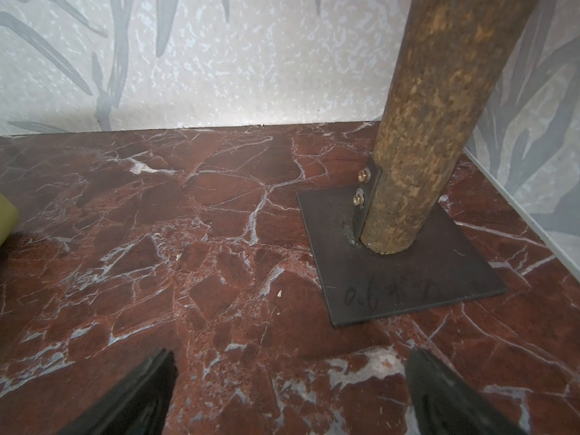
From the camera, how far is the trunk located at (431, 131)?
5.4 inches
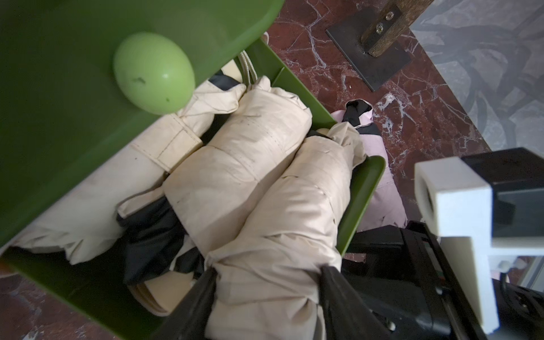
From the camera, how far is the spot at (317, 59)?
13.5 inches
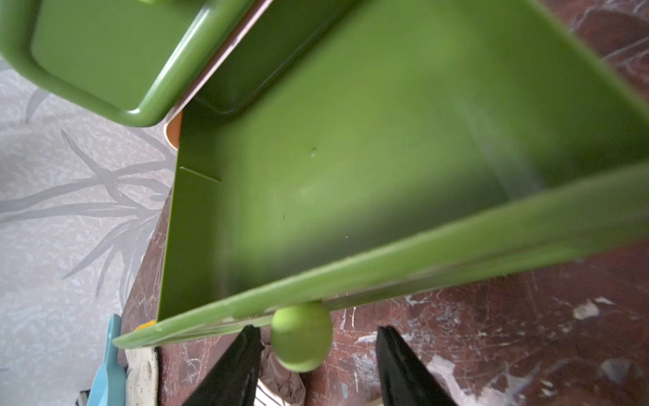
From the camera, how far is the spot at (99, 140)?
21.6 inches
